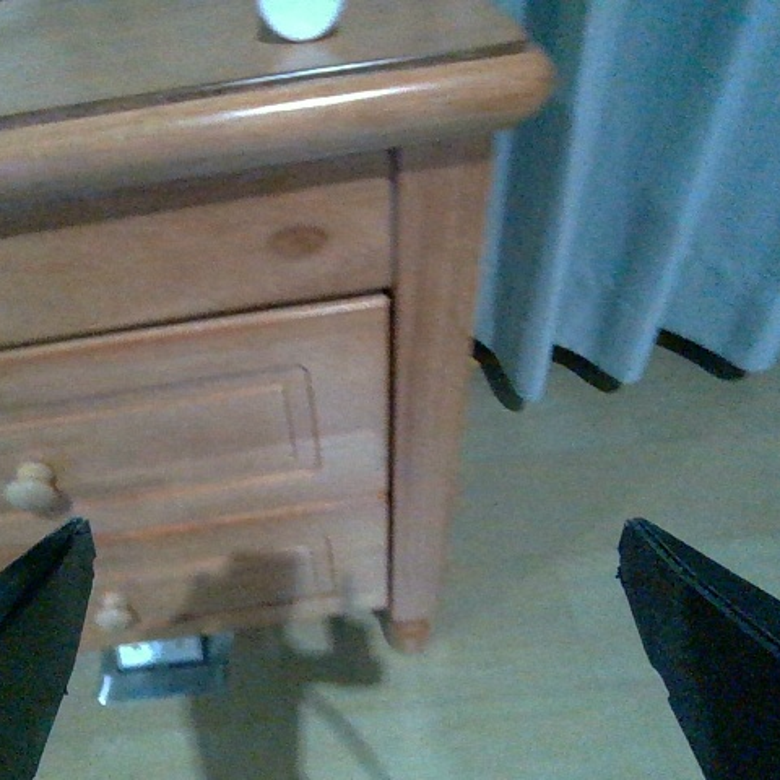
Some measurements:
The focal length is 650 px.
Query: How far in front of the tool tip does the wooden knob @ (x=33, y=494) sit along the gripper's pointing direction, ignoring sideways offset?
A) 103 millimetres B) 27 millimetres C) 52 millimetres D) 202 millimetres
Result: D
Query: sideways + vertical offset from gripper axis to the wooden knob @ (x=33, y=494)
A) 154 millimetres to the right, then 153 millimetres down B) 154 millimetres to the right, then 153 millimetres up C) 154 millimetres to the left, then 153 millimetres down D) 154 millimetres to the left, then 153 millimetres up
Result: C
